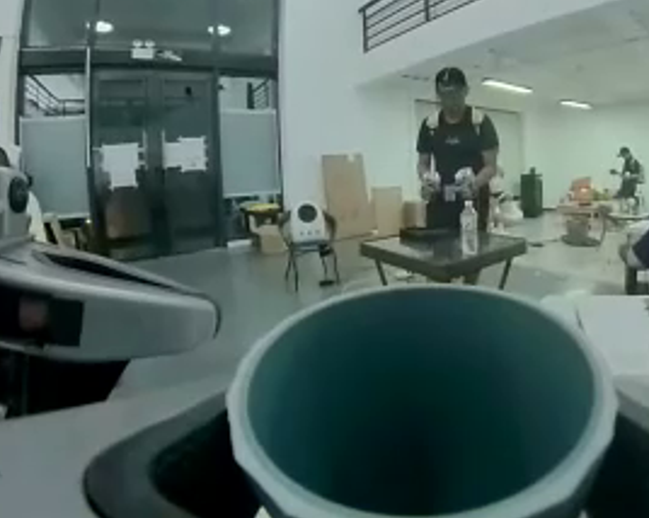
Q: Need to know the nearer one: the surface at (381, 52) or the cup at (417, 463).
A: cup at (417, 463)
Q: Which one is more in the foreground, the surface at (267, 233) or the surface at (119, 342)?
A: surface at (119, 342)
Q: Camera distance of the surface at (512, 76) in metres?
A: 4.46
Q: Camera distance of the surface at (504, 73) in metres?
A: 4.41
